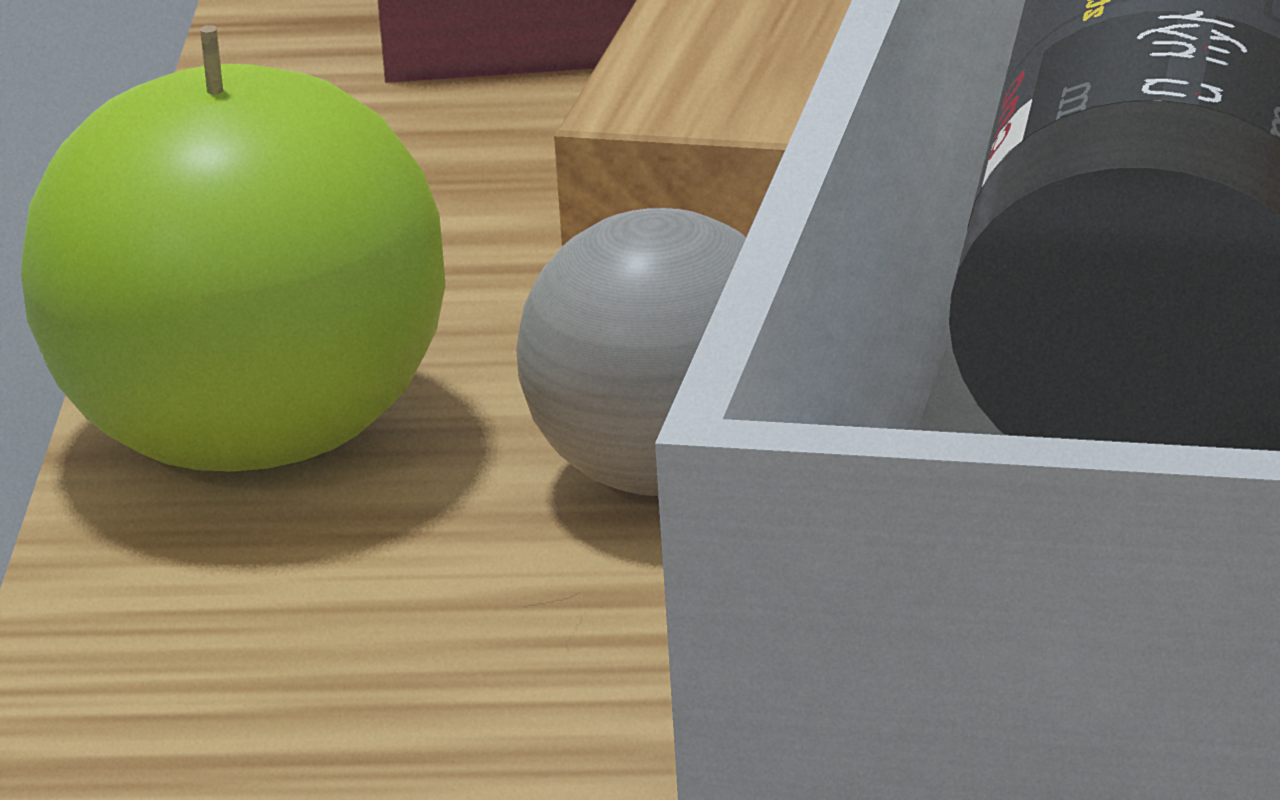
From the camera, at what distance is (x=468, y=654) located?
0.711 meters

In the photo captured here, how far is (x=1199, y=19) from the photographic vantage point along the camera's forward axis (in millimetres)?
631

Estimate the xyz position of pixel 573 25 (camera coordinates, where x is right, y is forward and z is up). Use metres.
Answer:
(-0.012, 0.879, 0.066)

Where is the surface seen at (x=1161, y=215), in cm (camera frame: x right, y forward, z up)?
(6.4, 60.9, 2.3)

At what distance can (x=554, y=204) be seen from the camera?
0.837 m

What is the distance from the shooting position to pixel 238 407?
0.733m

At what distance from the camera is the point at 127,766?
0.690 m

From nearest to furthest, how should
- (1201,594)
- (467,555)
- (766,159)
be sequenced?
(1201,594), (467,555), (766,159)

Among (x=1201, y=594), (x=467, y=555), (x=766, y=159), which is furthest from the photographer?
(x=766, y=159)

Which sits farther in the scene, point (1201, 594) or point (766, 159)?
point (766, 159)

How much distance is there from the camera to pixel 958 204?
0.781 metres

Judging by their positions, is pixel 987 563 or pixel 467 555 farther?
pixel 467 555

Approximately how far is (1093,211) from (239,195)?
0.536 ft

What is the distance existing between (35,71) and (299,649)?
0.216 meters

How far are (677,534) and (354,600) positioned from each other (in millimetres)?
122

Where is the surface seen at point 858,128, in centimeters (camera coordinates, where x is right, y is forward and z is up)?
(3.0, 69.2, 3.8)

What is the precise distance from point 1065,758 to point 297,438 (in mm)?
167

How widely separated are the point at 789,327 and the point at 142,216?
122mm

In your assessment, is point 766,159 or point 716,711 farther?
point 766,159

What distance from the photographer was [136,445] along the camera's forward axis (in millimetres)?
746

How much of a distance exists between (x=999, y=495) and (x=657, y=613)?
0.413ft

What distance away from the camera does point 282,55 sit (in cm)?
89.6

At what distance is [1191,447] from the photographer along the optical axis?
1.965 ft
